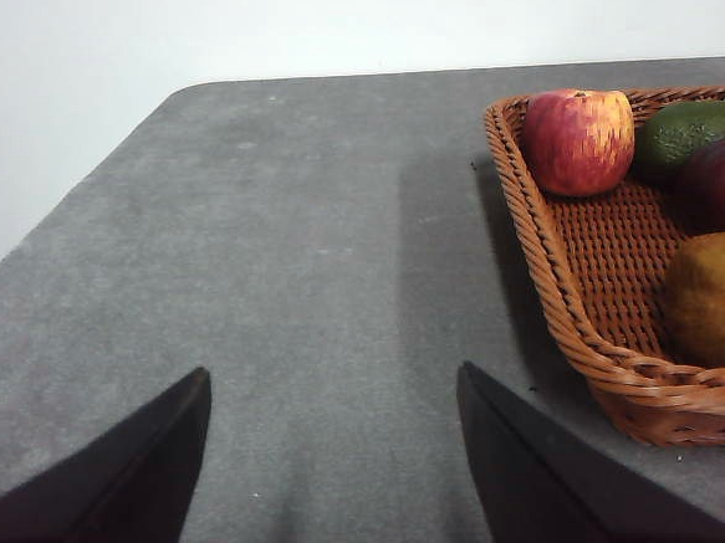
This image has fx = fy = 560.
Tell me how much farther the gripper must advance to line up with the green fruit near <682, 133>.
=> approximately 26.0 centimetres
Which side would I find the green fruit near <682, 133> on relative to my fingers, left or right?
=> right
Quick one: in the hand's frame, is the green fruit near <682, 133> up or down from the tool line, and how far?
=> up by 1.1 centimetres
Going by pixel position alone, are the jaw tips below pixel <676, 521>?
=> no
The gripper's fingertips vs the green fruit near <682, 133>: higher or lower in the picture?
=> lower
